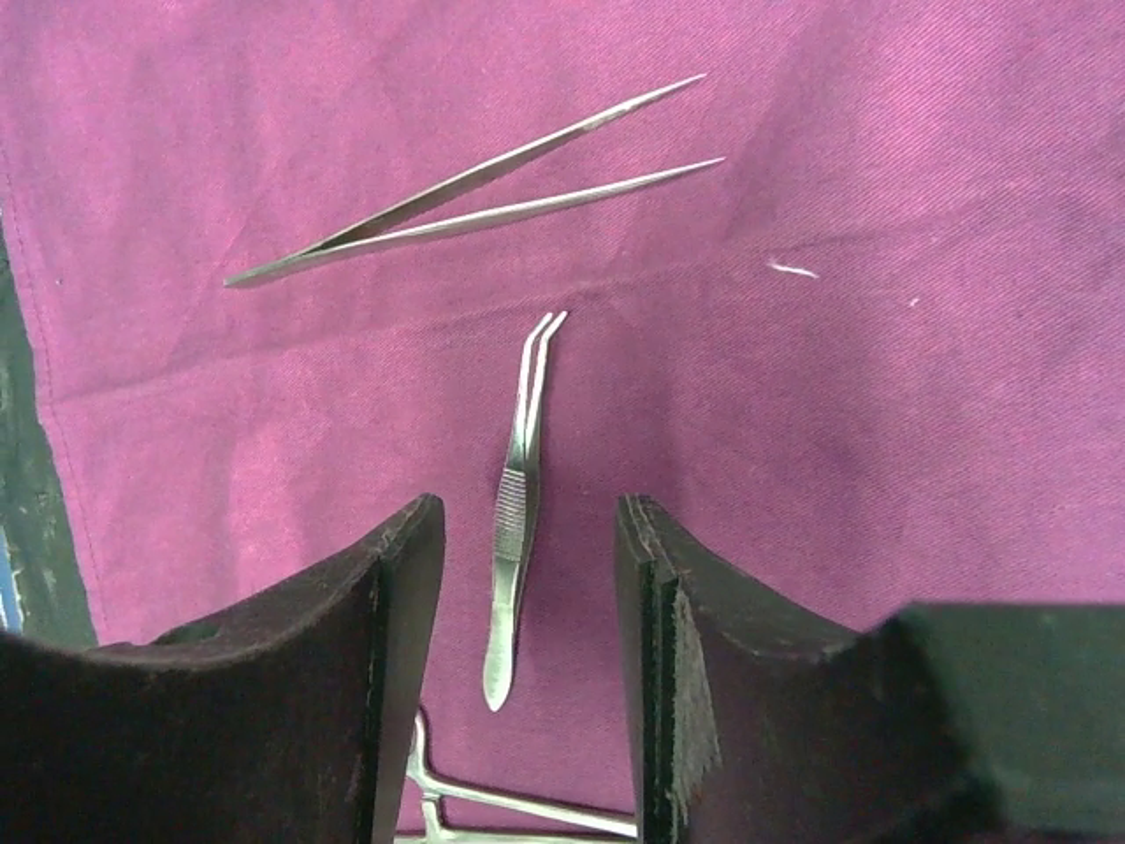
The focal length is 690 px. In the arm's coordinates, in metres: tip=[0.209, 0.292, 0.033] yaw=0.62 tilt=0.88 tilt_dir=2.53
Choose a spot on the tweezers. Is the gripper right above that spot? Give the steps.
Tweezers: at (517, 496)
Spot straight below the gripper: (552, 495)
Error right in the picture ~ -0.008 m
Error up in the picture ~ -0.001 m
Picture right, in the arm's axes = (cos(yaw), sin(yaw)) = (cos(0.62), sin(0.62)) = (0.814, 0.581)
Picture up, in the arm's axes = (-sin(yaw), cos(yaw)) = (-0.581, 0.814)
Move = error right * picture right + error up * picture up = -0.008 * (0.814, 0.581) + (-0.001) * (-0.581, 0.814) = (-0.006, -0.005) m
New position = tip + move = (0.209, 0.292) + (-0.006, -0.005) = (0.203, 0.287) m
Length of the move = sqrt((-0.006)**2 + (-0.005)**2) = 0.008 m
Lined up (within 0.02 m)? 0.008 < 0.02, so yes
